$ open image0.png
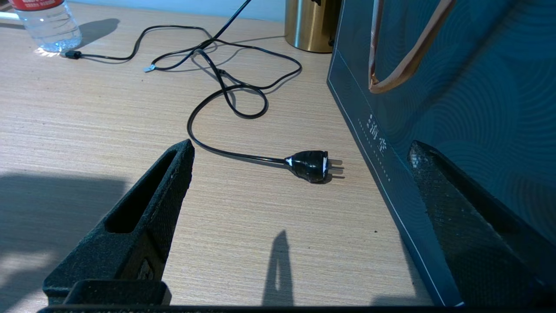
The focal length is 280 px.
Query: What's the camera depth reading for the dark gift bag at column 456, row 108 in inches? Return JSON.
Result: {"answer_in": 7.2}
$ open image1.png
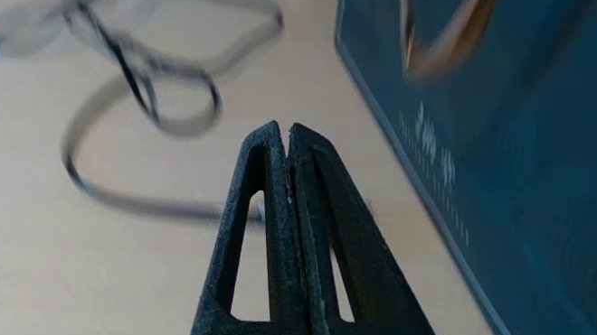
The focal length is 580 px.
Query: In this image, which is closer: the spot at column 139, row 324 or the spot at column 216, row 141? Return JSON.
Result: {"answer": "spot at column 139, row 324"}
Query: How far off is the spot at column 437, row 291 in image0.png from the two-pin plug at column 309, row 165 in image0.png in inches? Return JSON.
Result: {"answer_in": 6.0}
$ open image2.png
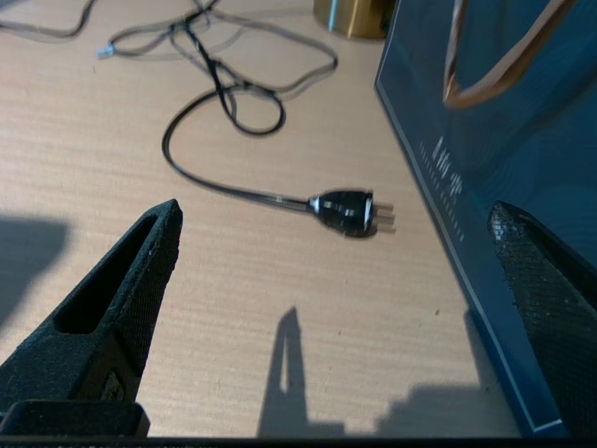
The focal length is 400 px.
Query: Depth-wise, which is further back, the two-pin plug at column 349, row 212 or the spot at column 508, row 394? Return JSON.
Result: {"answer": "two-pin plug at column 349, row 212"}
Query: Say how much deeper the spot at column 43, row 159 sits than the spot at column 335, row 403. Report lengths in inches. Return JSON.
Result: {"answer_in": 3.6}
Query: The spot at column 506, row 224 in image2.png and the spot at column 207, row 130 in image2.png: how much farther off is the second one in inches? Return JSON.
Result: {"answer_in": 9.4}
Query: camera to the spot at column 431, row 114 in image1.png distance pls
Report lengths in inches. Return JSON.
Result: {"answer_in": 12.3}
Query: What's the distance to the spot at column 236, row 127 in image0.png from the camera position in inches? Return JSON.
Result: {"answer_in": 13.8}
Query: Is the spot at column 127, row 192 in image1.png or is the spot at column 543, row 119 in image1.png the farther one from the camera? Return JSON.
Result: {"answer": "spot at column 127, row 192 in image1.png"}
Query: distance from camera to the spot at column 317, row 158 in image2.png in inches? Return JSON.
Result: {"answer_in": 13.3}
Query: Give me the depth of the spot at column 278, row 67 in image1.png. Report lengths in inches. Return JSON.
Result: {"answer_in": 17.0}
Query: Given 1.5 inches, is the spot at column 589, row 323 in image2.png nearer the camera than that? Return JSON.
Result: {"answer": false}
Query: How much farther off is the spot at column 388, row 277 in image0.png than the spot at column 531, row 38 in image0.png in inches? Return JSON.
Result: {"answer_in": 4.0}
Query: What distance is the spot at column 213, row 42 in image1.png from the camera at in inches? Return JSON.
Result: {"answer_in": 17.8}
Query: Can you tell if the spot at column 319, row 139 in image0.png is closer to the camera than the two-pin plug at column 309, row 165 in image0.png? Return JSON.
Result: {"answer": false}
